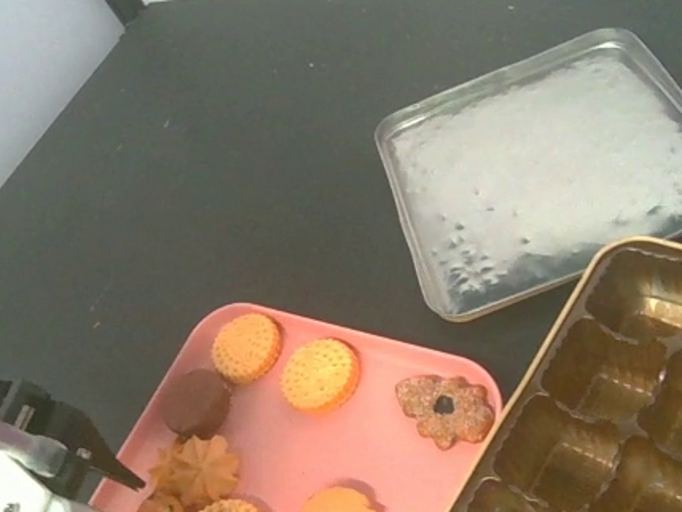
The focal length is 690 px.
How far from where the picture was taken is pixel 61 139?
0.74 meters

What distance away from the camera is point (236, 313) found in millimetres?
465

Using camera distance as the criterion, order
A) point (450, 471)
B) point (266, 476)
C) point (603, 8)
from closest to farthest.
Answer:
1. point (450, 471)
2. point (266, 476)
3. point (603, 8)

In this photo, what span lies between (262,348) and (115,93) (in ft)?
1.45

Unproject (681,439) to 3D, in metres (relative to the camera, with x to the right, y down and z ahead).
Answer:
(0.146, 0.079, 0.301)

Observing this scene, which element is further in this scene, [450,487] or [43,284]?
[43,284]

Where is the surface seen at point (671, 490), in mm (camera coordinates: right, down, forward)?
(137, 98, 291)

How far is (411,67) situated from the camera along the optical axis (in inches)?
22.32

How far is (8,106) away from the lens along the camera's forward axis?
0.80 meters

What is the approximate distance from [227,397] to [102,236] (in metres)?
0.25

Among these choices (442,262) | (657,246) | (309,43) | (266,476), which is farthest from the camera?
(309,43)

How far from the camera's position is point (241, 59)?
0.68 meters

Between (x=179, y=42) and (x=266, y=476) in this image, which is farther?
(x=179, y=42)

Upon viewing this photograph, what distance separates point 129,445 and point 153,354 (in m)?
0.07

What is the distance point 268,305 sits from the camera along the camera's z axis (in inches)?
18.52

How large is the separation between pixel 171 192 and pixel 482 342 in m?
0.32

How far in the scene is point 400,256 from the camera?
451mm

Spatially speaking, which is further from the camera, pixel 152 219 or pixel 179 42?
pixel 179 42

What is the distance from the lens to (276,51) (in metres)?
0.67

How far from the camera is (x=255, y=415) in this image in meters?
0.42

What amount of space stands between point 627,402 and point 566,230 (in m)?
0.12

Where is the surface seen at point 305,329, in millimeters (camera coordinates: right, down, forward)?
(-23, 47, 436)

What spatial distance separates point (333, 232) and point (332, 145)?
0.09m
